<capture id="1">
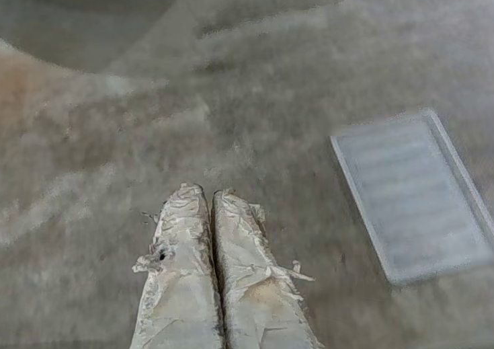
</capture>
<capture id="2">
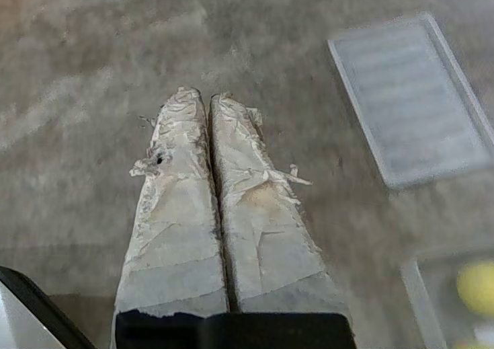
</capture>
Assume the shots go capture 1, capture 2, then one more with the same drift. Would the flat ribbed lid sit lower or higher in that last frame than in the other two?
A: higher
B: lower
A
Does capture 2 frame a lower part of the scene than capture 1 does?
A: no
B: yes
B
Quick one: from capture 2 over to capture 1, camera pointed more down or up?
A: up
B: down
A
